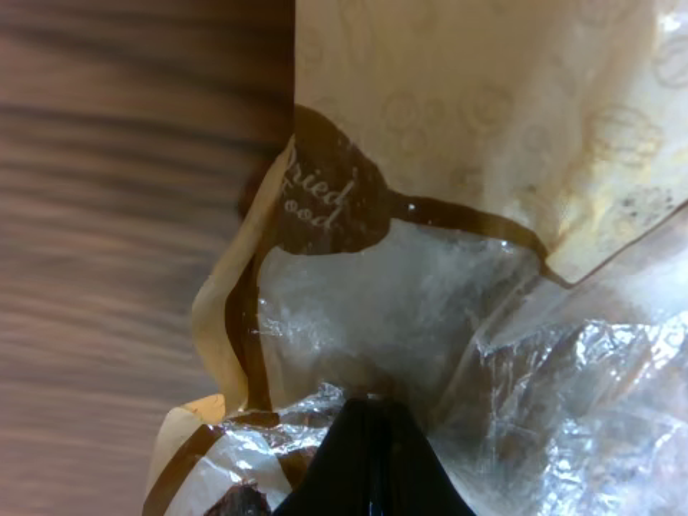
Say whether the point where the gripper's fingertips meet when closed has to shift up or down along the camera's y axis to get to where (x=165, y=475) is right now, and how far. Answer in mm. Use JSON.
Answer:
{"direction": "down", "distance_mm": 18}

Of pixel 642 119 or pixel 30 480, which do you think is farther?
pixel 30 480

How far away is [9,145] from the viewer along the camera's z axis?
8.6 cm

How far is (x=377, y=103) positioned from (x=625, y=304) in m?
0.060

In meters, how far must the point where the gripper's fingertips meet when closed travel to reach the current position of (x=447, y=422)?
0.018

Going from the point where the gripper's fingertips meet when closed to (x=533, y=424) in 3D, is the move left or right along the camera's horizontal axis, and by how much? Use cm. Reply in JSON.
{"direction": "right", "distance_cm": 3.6}

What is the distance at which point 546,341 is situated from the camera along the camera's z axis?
89 mm

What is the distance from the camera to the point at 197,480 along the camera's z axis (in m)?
0.112

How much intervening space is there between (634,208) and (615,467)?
0.069 m

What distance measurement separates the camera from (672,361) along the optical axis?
91 mm

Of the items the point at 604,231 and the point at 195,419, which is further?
the point at 195,419

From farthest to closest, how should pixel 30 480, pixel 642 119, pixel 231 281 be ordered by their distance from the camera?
pixel 30 480, pixel 231 281, pixel 642 119

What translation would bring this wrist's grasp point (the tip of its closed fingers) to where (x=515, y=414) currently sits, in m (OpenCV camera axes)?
(0.032, 0.000, 0.004)

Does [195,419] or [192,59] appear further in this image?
[195,419]

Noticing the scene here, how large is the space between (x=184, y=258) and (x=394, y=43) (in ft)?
0.186

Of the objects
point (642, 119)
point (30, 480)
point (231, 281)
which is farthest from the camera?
point (30, 480)

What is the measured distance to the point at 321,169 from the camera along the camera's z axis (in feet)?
0.257

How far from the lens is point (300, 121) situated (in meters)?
0.076

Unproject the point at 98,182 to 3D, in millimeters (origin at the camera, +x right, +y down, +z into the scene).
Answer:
(-45, -14, 88)

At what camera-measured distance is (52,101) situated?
0.267 ft

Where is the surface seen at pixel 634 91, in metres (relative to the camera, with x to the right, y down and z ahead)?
(0.044, -0.025, 0.067)

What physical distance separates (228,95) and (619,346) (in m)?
0.087

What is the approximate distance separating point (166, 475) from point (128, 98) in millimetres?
87

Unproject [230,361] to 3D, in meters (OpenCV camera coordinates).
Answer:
(-0.023, 0.021, 0.096)

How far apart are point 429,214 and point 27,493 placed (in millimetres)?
144

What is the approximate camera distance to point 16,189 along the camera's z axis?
9.1 cm

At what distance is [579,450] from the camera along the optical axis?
0.104m
